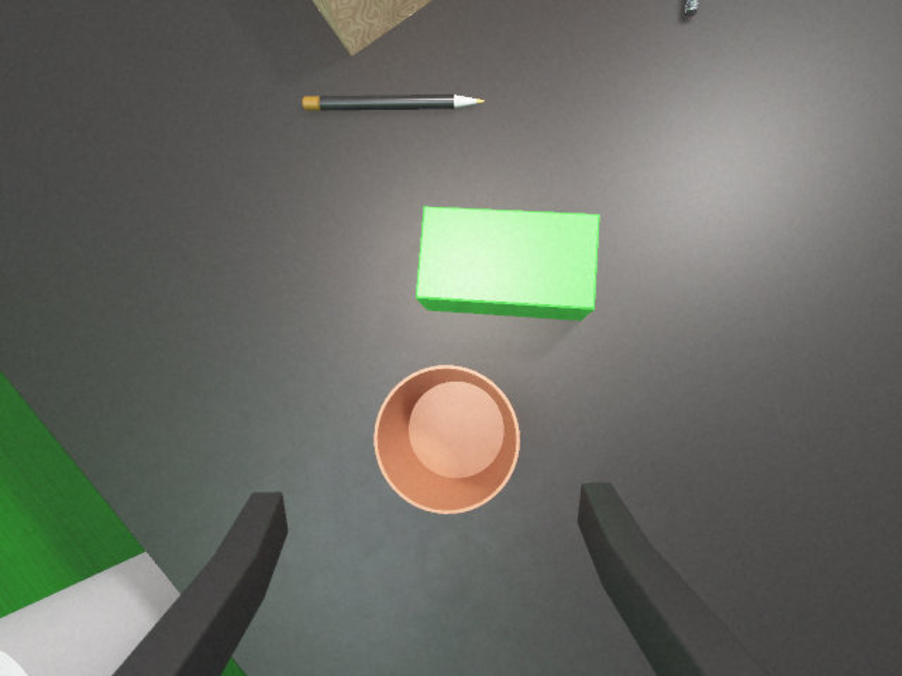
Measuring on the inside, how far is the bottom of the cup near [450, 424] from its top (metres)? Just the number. 0.045
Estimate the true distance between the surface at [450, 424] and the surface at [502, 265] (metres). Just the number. 0.082
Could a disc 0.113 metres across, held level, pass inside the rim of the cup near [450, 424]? no
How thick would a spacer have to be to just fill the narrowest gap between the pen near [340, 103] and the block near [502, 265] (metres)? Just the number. 0.066
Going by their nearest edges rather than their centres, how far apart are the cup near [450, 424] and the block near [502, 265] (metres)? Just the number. 0.030
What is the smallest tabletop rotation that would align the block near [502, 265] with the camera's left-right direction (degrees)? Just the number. 5
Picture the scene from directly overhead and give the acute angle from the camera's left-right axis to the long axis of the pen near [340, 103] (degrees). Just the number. 3
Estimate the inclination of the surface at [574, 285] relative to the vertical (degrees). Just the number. 90
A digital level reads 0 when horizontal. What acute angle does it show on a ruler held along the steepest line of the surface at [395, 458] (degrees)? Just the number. 84
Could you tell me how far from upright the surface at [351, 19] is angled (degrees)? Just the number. 0
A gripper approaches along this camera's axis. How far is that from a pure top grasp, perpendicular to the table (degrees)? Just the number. 8
